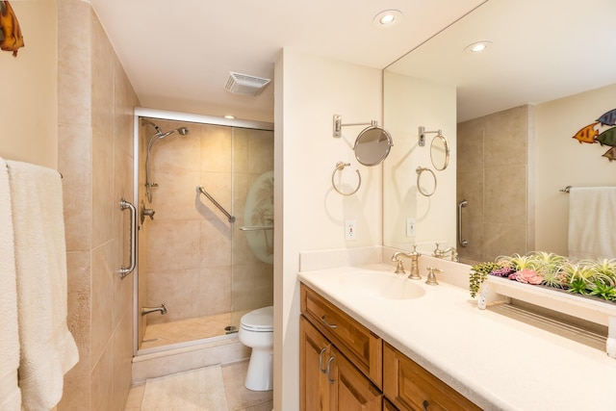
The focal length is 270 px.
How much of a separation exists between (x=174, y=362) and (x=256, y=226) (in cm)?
122

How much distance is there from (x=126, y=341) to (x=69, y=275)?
96cm

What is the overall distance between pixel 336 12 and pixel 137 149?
5.60ft

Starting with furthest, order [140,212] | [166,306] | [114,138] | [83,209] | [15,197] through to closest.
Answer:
[166,306], [140,212], [114,138], [83,209], [15,197]

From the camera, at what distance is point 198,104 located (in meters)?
2.36

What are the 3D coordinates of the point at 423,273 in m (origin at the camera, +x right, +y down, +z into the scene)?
(0.62, 0.37, 1.43)

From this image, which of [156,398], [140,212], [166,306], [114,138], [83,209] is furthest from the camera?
[166,306]

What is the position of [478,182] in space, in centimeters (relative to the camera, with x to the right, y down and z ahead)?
(80, -11, 124)

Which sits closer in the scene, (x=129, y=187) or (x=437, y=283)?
(x=437, y=283)

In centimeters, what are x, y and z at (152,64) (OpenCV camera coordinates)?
(-96, -87, 164)

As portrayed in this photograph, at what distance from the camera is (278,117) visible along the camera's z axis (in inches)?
58.9

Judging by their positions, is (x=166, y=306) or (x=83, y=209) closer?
(x=83, y=209)

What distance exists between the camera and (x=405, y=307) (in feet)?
3.26

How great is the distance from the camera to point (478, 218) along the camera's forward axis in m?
1.24

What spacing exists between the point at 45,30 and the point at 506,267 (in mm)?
1934

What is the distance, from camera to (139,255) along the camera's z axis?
2146mm

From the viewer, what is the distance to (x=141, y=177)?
217 centimetres

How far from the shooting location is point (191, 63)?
1626 mm

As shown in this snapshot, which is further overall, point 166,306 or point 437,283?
point 166,306

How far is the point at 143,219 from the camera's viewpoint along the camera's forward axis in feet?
7.68

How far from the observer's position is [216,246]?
2781mm

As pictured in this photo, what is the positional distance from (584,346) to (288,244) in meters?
1.14

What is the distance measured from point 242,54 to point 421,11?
37.0 inches
